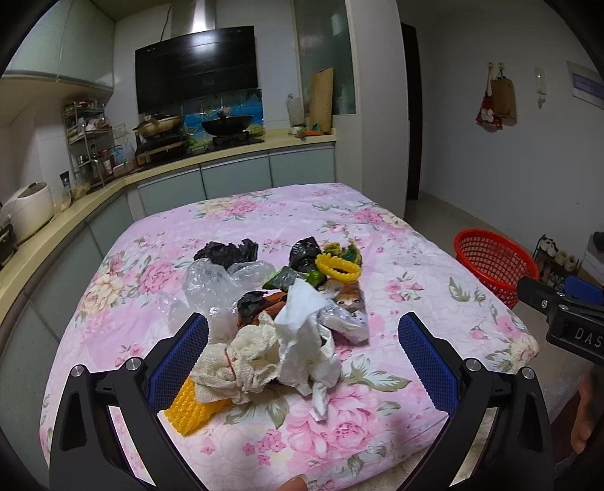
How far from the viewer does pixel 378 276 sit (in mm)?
302

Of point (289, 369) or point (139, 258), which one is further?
point (139, 258)

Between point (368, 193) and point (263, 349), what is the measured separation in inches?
44.33

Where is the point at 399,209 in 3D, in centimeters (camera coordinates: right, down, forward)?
(57.5, -24.3, 127.2)

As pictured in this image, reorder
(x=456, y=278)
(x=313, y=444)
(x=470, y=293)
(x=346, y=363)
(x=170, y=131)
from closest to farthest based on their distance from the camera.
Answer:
(x=313, y=444)
(x=346, y=363)
(x=470, y=293)
(x=456, y=278)
(x=170, y=131)

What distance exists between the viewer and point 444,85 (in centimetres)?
149.7

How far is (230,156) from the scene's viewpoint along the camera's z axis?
108.5cm

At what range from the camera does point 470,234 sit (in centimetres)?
42.3

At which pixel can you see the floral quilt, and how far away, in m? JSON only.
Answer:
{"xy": [227, 227], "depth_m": 0.469}

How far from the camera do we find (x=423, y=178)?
2306mm

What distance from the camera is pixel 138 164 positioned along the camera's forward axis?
4.129ft

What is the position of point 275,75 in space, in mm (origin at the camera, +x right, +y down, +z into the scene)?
(-192, -1296, 1359)

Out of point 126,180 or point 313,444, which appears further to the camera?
point 126,180

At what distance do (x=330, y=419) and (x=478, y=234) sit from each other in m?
0.50

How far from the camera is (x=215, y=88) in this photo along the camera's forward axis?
1209 millimetres

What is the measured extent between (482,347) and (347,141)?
1.15 meters

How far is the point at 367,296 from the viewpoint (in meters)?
0.28

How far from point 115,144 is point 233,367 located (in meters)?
1.84
